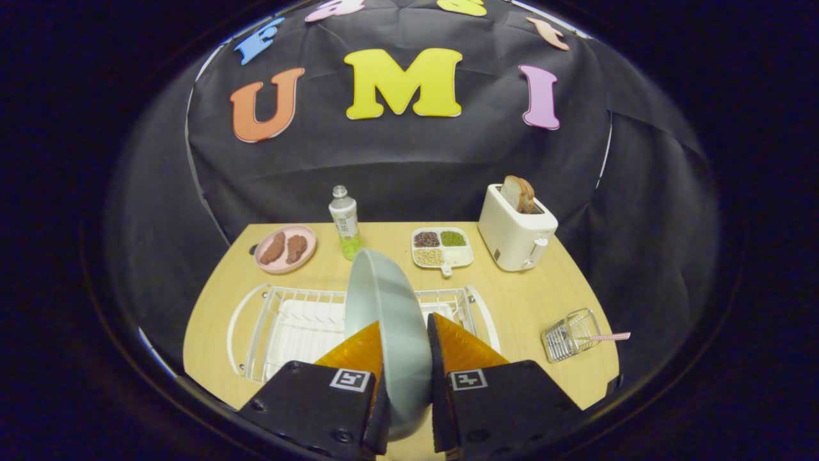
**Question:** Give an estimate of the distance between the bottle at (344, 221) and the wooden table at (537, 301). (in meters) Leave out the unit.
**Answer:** 0.526

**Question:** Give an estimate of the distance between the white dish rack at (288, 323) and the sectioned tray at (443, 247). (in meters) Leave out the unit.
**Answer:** 0.459

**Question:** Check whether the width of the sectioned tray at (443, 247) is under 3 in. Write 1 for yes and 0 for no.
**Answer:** 0

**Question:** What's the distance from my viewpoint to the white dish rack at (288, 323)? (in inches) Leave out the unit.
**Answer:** 13.5

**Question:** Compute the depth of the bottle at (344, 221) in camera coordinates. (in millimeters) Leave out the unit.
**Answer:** 469

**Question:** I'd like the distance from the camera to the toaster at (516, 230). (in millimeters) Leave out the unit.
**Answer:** 434

